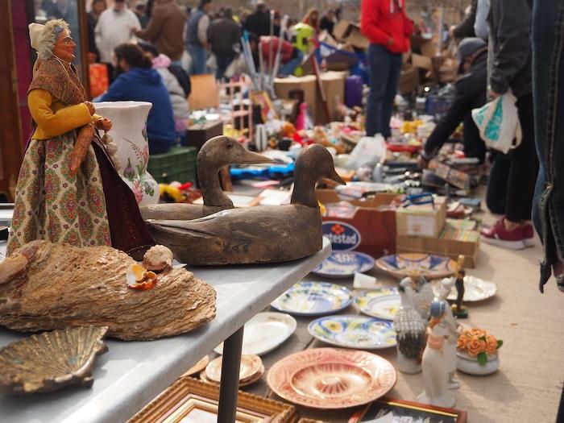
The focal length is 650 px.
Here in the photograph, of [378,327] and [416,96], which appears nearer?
[378,327]

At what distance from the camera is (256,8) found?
970cm

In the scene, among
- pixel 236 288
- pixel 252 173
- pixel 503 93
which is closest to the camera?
pixel 236 288

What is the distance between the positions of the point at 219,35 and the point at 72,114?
8209mm

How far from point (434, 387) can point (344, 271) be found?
127 centimetres

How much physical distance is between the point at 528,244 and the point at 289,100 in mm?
3796

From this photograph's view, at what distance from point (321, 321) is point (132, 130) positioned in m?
1.50

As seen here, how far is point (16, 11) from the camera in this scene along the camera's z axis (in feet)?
9.62

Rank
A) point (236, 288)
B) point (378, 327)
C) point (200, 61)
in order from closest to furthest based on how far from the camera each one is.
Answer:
point (236, 288), point (378, 327), point (200, 61)

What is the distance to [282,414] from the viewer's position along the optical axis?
184 centimetres

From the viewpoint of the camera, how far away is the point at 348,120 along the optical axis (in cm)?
732

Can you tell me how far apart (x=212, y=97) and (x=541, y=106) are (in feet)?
18.5

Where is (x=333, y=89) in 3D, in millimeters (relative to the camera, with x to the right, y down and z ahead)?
(628, -1480, 7809)

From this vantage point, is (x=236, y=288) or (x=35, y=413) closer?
(x=35, y=413)

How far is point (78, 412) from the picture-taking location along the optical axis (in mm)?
773

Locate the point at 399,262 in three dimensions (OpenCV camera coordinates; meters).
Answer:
(0.62, 0.27, 3.41)

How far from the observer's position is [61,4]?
315 cm

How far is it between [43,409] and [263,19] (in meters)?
9.36

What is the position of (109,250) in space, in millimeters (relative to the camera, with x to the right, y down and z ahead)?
(-282, 65, 1061)

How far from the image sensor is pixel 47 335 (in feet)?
3.03

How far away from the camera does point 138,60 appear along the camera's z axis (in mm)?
4367

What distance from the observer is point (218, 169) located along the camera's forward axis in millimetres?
1438

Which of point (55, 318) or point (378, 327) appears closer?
point (55, 318)
